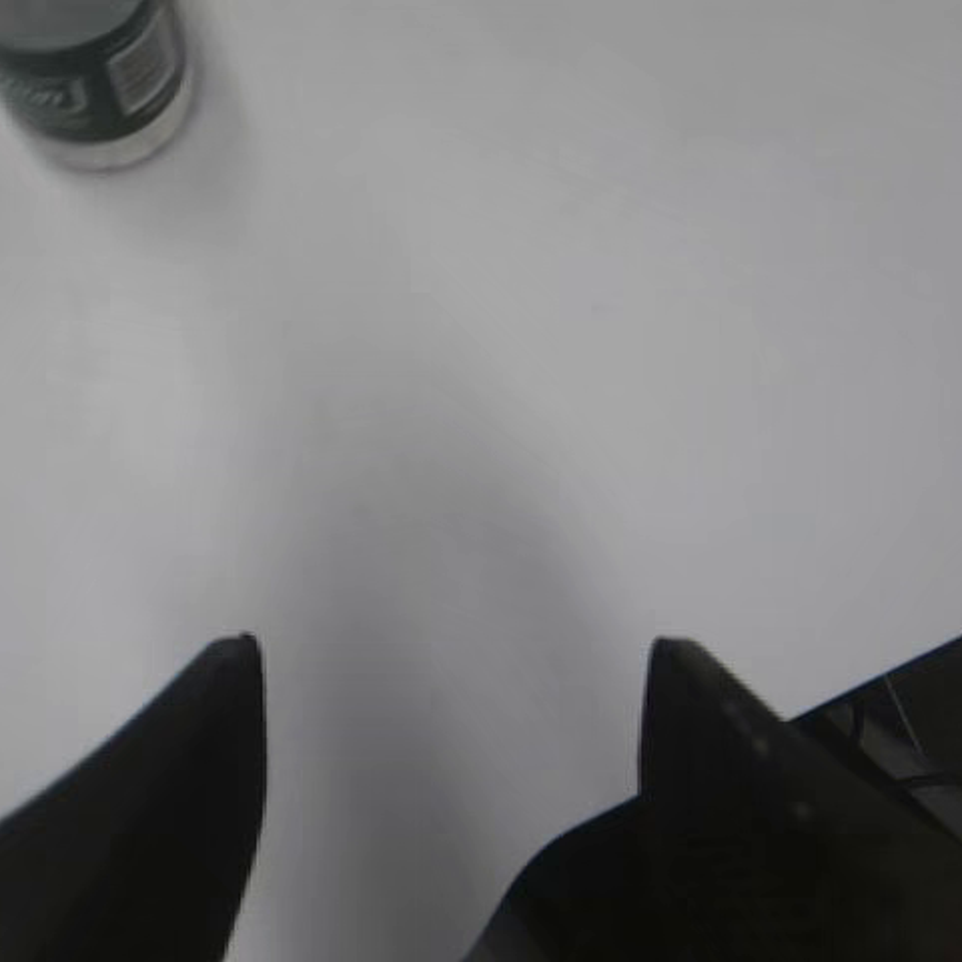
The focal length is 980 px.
left or right from the fingertips to the bottle - Left.
the bottle forward offset from the fingertips along the approach axis - 7 inches.
